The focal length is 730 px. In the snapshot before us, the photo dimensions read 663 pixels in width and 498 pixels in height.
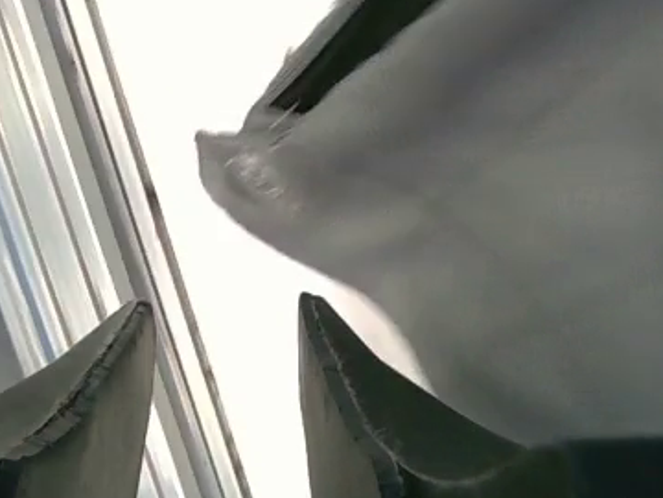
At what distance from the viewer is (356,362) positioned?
108 mm

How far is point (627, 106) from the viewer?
16.5 centimetres

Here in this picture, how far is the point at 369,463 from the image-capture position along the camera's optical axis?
0.234 feet

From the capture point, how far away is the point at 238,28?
0.209 m

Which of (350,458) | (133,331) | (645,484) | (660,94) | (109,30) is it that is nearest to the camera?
(645,484)

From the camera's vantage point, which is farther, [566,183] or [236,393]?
[236,393]

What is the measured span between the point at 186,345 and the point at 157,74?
9.7 cm

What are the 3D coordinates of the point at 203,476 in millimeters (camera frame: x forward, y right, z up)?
(285, -50, -88)

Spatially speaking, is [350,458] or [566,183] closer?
[350,458]

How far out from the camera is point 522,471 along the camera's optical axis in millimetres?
37

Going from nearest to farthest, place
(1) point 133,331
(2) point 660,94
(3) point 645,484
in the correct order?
(3) point 645,484 → (1) point 133,331 → (2) point 660,94

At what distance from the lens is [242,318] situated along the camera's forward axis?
0.805 ft

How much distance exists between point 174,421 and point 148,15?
0.152m

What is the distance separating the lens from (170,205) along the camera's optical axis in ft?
0.808

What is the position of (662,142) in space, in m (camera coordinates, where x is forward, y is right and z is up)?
(0.164, 0.070, 0.023)

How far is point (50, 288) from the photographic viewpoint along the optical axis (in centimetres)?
29.8

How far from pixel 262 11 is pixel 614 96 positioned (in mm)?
95

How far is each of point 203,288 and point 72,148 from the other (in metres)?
0.075

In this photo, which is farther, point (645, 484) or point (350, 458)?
point (350, 458)

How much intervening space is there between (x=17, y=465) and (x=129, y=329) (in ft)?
0.179

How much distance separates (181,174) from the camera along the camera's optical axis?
239mm

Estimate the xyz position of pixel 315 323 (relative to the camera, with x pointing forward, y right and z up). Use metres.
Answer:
(0.127, -0.003, -0.013)

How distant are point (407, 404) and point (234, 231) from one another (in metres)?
0.151
